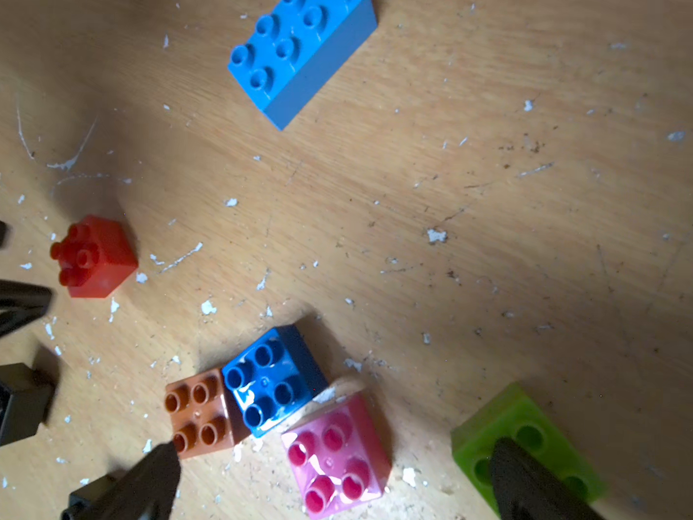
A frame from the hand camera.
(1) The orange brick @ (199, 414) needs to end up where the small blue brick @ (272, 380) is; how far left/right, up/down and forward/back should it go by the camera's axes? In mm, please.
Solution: right 34 mm; up 17 mm; back 10 mm
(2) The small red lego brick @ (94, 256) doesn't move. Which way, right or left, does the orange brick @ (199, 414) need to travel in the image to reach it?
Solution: left
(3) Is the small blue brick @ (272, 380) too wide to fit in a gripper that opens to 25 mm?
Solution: yes
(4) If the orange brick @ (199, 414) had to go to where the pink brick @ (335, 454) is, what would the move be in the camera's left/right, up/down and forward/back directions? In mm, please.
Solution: right 59 mm; down 5 mm; back 22 mm
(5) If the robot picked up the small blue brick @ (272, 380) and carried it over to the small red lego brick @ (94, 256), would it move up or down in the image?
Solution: up
